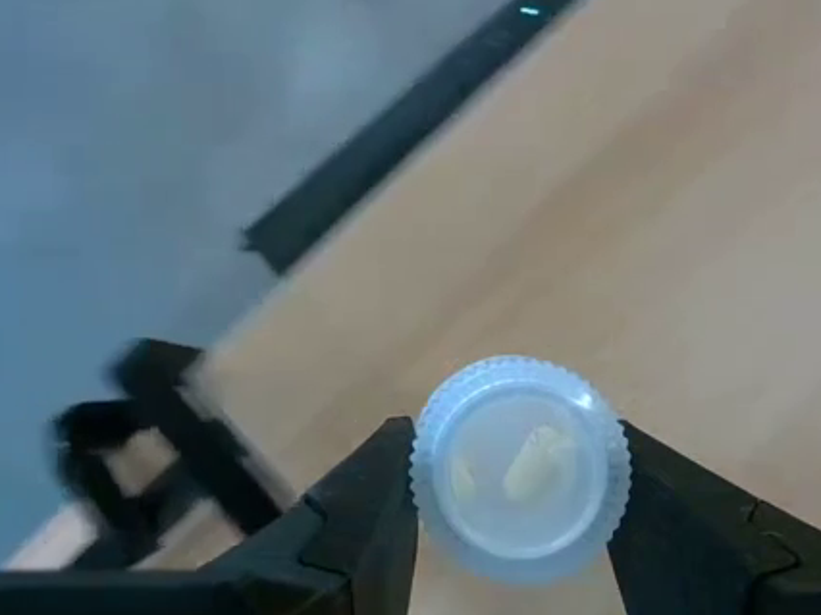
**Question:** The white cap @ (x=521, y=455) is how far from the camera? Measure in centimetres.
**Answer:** 8.6 cm

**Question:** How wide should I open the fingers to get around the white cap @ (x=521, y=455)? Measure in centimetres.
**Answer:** 3.1 cm

